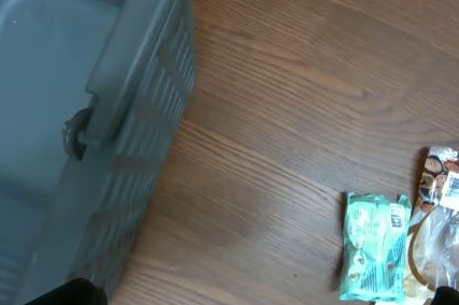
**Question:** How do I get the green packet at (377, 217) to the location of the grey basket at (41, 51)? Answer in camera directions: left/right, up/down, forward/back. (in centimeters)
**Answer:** left: 37.2 centimeters; up: 18.4 centimeters; back: 0.9 centimeters

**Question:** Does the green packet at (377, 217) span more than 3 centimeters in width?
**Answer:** yep

